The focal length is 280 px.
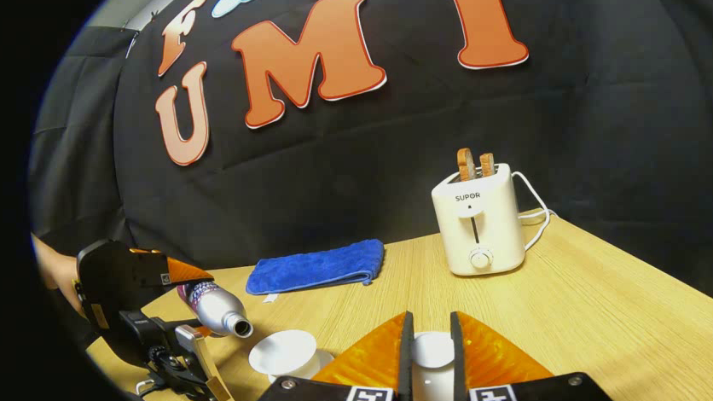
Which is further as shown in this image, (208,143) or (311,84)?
(208,143)

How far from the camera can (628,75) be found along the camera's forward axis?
0.28 meters

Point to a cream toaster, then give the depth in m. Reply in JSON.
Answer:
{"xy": [477, 223], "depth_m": 0.347}

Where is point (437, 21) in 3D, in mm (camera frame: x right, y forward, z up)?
(145, 450, 439)

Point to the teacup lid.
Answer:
(433,372)

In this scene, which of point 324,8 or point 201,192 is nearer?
point 324,8

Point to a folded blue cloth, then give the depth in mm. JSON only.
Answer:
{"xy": [315, 267], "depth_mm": 604}

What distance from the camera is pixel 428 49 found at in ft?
1.58

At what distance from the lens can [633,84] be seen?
27.6cm

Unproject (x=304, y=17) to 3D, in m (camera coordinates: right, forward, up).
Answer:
(-0.162, 0.514, 0.489)

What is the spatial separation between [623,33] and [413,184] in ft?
2.11

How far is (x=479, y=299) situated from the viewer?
1.035 feet

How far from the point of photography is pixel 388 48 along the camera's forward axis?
0.50 meters

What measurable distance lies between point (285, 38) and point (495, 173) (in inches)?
23.29

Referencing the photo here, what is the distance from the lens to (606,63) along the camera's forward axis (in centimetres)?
31.6

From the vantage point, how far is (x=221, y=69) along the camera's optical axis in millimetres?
606

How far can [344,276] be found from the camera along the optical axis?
1.691 ft

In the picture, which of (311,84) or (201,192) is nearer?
(311,84)

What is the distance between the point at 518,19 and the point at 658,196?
1.779ft

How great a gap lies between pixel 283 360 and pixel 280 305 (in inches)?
11.42
